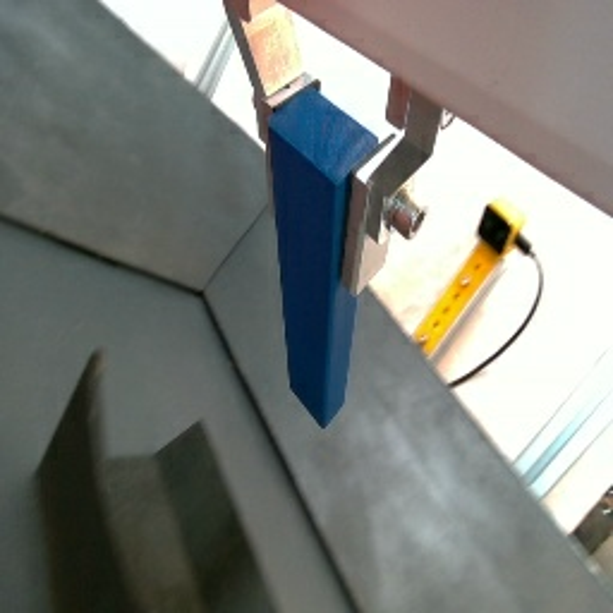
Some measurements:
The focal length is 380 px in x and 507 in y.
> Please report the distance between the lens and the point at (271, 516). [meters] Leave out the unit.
0.338
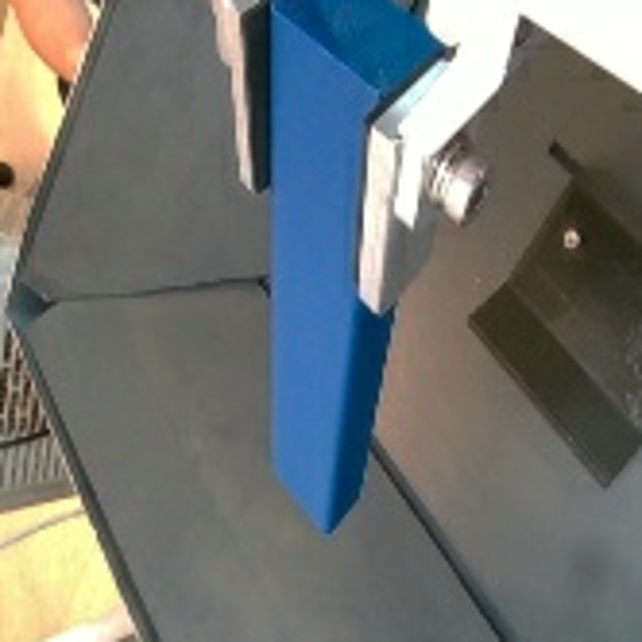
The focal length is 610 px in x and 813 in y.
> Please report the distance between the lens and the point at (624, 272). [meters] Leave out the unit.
0.397
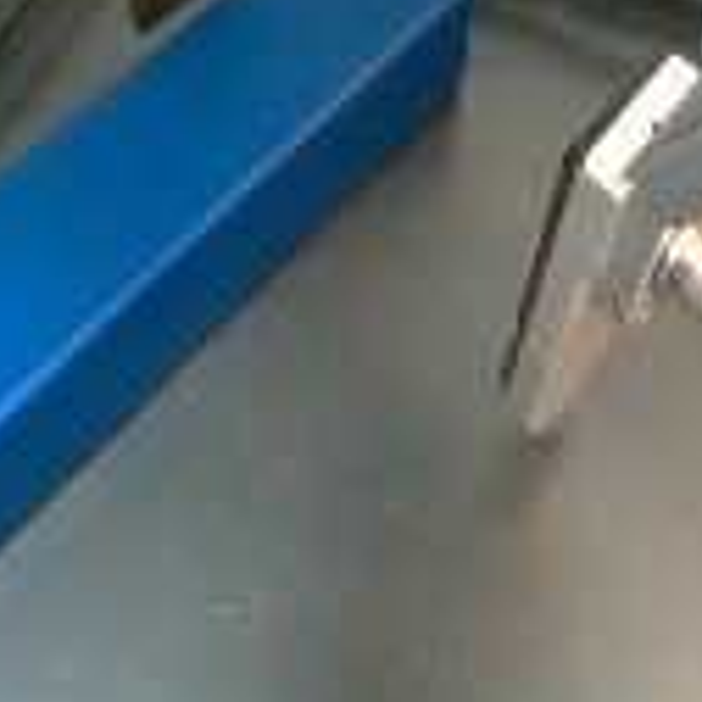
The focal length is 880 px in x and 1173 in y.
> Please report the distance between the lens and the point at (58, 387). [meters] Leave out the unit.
0.125
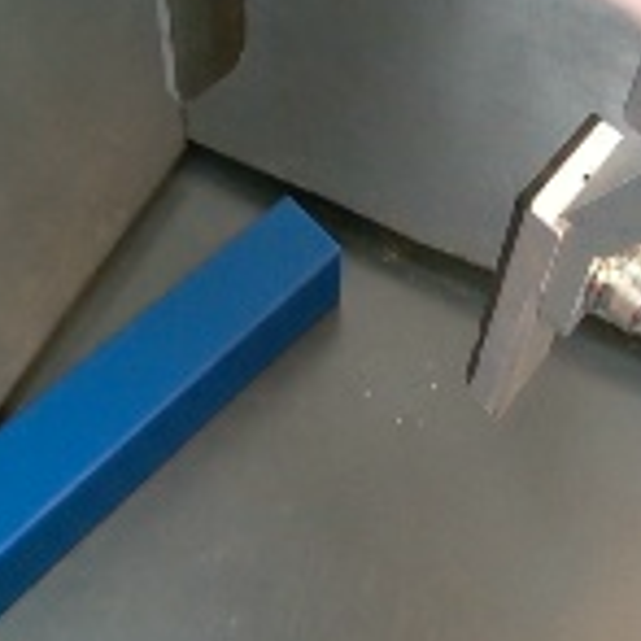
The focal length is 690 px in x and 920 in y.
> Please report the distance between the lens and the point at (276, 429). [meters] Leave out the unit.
0.238
